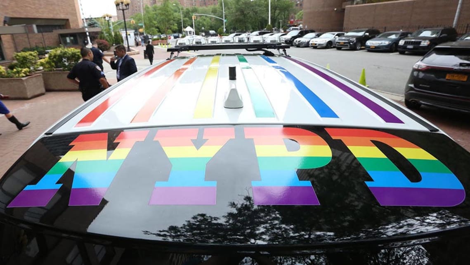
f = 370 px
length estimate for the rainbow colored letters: 1131 mm
